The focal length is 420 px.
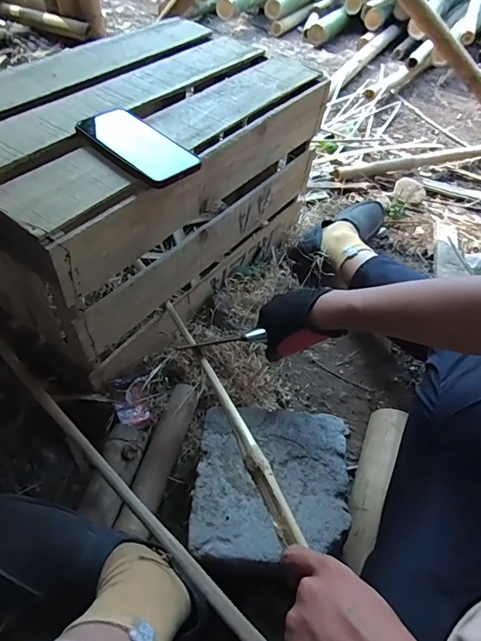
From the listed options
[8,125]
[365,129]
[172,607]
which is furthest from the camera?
[365,129]

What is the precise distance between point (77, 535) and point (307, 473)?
277 millimetres

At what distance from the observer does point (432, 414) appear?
490 millimetres

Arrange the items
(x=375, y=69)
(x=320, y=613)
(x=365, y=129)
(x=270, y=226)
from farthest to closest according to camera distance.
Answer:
(x=375, y=69), (x=365, y=129), (x=270, y=226), (x=320, y=613)

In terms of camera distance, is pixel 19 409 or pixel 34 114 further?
pixel 19 409

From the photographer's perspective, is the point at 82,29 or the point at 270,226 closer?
the point at 270,226

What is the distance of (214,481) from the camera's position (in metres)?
0.526

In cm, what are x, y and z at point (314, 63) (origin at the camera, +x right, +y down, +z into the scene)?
(31.9, -111.3, 179.6)

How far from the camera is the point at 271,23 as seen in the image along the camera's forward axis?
2.035 metres

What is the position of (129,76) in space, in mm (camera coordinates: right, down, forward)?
(-171, -377, 641)

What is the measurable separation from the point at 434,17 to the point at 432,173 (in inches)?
15.41

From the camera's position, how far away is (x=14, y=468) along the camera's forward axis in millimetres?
622

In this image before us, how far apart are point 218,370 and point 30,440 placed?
308 mm

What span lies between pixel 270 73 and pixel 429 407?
0.587 metres

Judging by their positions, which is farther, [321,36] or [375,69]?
[321,36]

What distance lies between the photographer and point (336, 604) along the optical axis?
0.274m

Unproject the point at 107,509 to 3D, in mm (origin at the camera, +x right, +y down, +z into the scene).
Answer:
(-167, 237, 522)

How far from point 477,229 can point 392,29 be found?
124.1 cm

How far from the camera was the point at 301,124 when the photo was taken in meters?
0.741

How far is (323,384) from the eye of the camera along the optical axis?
0.740 meters

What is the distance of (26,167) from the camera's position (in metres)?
0.485

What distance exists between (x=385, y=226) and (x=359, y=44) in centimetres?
124.3

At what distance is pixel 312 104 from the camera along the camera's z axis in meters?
0.745
